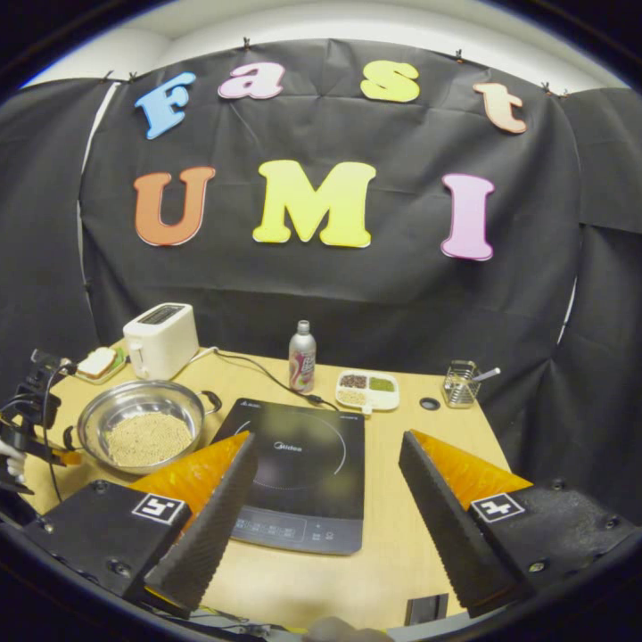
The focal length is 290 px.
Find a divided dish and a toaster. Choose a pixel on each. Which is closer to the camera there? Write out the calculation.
Divided dish: at (366, 390), depth ≈ 70.6 cm
Toaster: at (160, 340), depth ≈ 63.9 cm
Comparison: 63.9 < 70.6
Closer: toaster
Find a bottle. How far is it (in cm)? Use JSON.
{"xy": [301, 357], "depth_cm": 65.6}
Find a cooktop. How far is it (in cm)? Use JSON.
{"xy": [300, 464], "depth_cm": 41.5}
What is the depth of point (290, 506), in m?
0.32
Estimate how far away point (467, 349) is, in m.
0.87
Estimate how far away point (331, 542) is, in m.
0.27
